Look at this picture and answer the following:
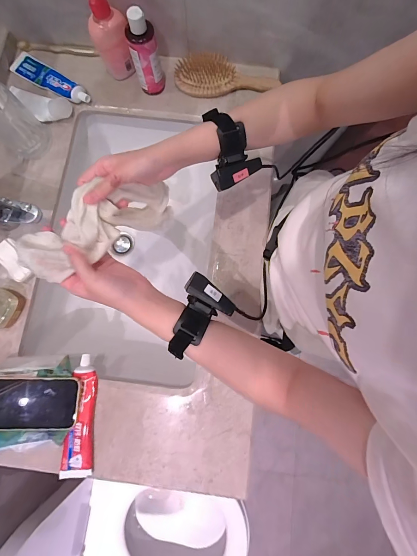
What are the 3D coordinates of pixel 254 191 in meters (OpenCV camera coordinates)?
(0.090, -0.180, 0.526)

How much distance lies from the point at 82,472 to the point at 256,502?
1.21 m

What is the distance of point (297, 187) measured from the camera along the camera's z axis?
18.69 inches

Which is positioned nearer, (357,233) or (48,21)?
(357,233)

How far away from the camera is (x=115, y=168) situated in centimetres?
33.3

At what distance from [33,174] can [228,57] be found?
468 mm

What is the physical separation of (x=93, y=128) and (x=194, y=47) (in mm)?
284

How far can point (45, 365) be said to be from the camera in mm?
482

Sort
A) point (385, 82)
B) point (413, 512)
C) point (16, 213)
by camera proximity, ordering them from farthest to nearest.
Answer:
point (16, 213)
point (385, 82)
point (413, 512)

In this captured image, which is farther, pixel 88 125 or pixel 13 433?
pixel 88 125

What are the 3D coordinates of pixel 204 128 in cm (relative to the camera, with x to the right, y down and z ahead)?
(-0.5, -19.7, 33.0)

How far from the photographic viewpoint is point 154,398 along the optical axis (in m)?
0.53

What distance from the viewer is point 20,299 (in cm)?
51.5

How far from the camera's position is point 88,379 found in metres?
0.51

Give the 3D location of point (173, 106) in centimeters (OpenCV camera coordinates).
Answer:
(-7.3, -36.8, 53.1)

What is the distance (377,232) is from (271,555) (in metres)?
1.64

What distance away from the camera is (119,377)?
0.56m

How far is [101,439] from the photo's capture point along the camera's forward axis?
1.668ft

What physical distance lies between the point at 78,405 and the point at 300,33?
76.7 centimetres

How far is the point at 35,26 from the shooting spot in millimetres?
495

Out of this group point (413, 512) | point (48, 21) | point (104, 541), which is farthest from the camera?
point (104, 541)

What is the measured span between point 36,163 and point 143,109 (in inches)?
9.62

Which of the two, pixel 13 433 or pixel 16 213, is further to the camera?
pixel 13 433
